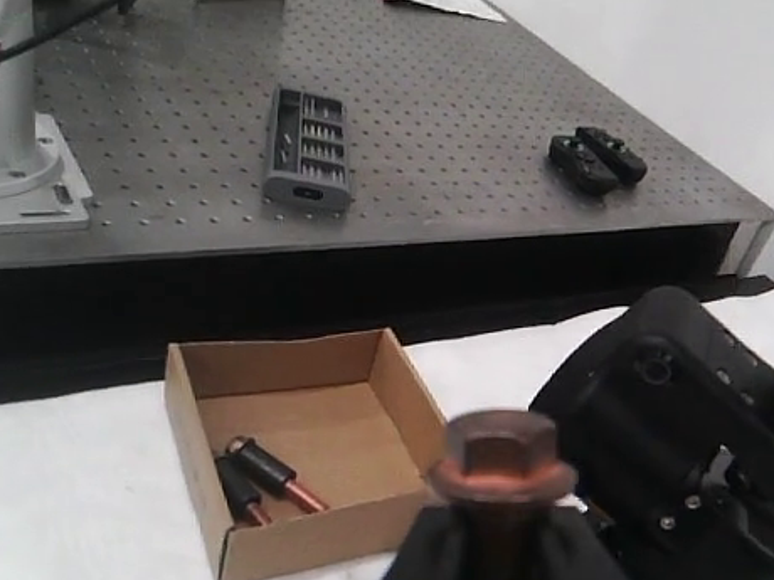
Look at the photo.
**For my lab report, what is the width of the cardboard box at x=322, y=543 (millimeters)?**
157 millimeters.

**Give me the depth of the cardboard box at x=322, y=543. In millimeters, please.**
460 millimeters.

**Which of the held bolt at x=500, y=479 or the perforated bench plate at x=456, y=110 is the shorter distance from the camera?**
The held bolt.

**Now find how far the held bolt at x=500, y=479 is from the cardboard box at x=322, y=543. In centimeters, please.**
37.8 centimeters.

